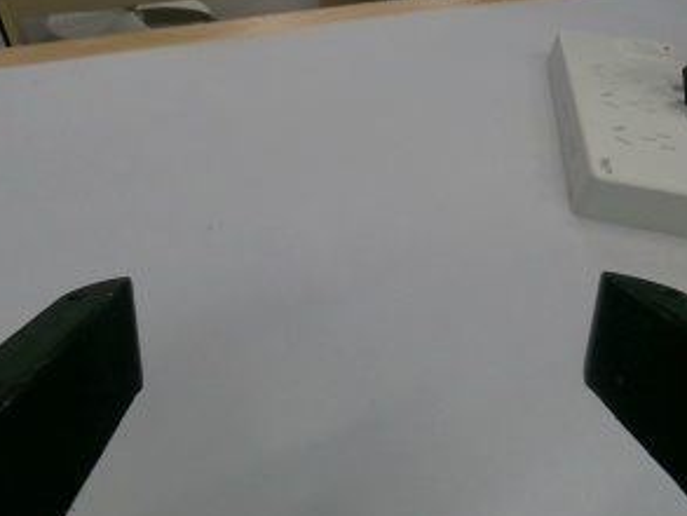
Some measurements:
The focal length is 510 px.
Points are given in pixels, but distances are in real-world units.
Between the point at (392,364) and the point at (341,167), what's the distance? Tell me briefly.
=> It's about 0.132 m.
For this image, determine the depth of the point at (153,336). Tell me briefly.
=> Close to 0.191 m.
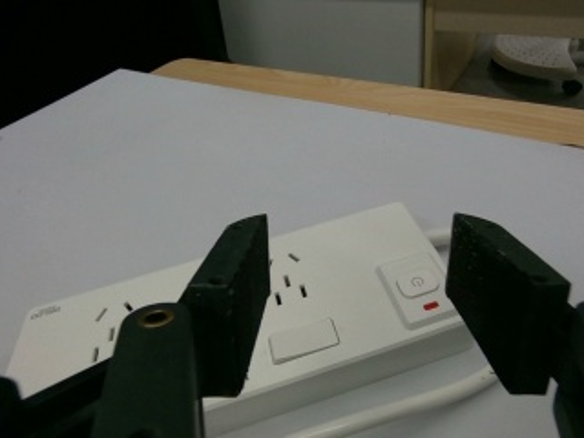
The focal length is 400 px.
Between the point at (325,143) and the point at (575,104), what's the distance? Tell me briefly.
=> It's about 1.411 m.
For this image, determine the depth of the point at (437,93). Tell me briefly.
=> Close to 0.396 m.
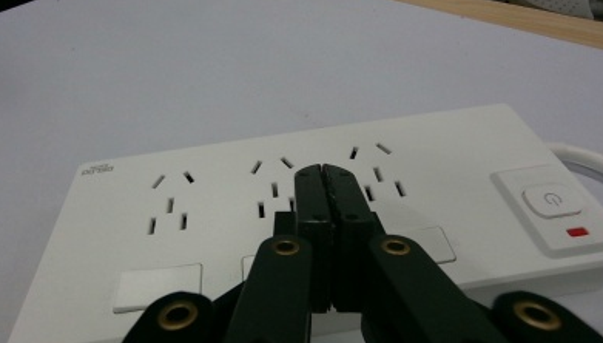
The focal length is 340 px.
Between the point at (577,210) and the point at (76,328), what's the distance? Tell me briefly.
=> It's about 0.176 m.
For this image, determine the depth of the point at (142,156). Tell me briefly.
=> Close to 0.156 m.
